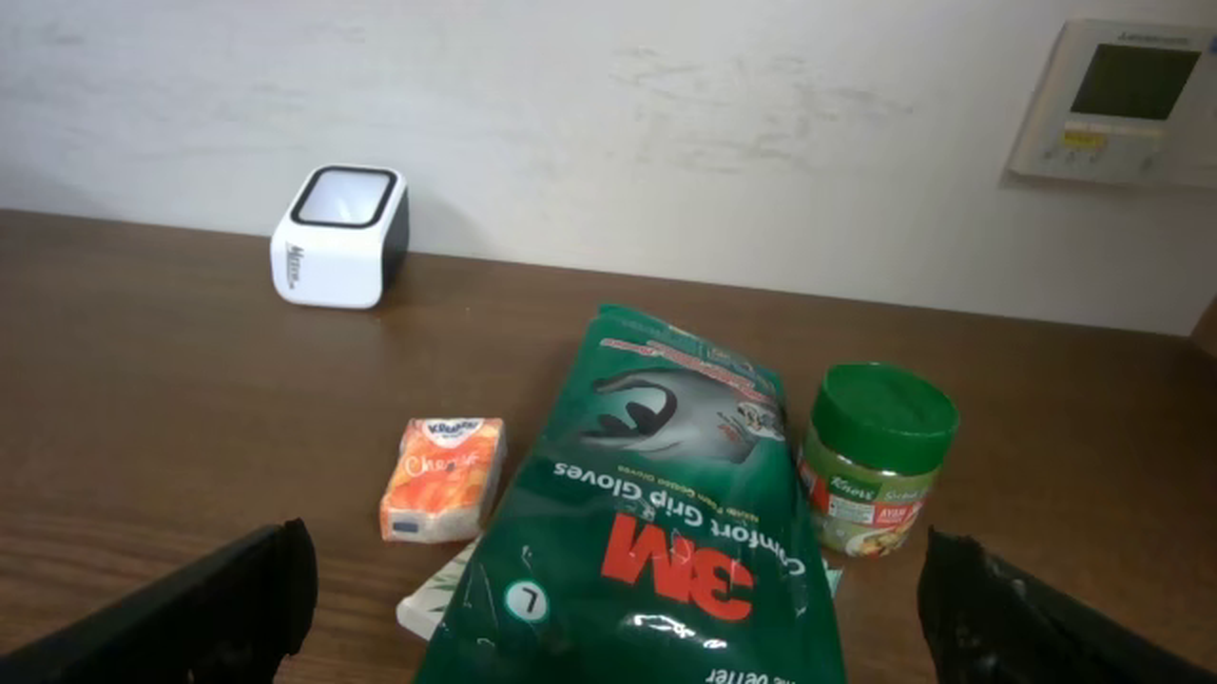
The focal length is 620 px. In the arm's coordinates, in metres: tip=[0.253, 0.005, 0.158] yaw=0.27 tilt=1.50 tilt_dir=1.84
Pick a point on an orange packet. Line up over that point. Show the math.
Orange packet: at (453, 447)
Going straight down, the gripper lands: below the picture
Gap right in the picture ≈ -0.074 m
Gap up in the picture ≈ 0.199 m
Picture right, in the arm's axes = (cos(yaw), sin(yaw)) = (cos(0.27), sin(0.27)) = (0.964, 0.267)
Picture up, in the arm's axes = (-sin(yaw), cos(yaw)) = (-0.267, 0.964)
Move = gap right × picture right + gap up × picture up = -0.074 × (0.964, 0.267) + 0.199 × (-0.267, 0.964) = (-0.124, 0.172) m
Target = tip + move = (0.253, 0.005) + (-0.124, 0.172) = (0.129, 0.177) m
Length of the move = √((-0.124)² + 0.172²) = 0.212 m
Lined up to begin with (within 0.02 m)? 0.212 ≥ 0.02, so no
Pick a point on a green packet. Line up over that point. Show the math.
Green packet: at (643, 578)
Going straight down, the gripper lands: below the picture
Gap right in the picture ≈ 0.021 m
Gap up in the picture ≈ 0.086 m
Picture right, in the arm's axes = (cos(yaw), sin(yaw)) = (cos(0.27), sin(0.27)) = (0.964, 0.267)
Picture up, in the arm's axes = (-sin(yaw), cos(yaw)) = (-0.267, 0.964)
Move = gap right × picture right + gap up × picture up = 0.021 × (0.964, 0.267) + 0.086 × (-0.267, 0.964) = (-0.003, 0.089) m
Target = tip + move = (0.253, 0.005) + (-0.003, 0.089) = (0.250, 0.094) m
Length of the move = √((-0.003)² + 0.089²) = 0.089 m
Lined up to begin with (within 0.02 m)? 0.089 ≥ 0.02, so no
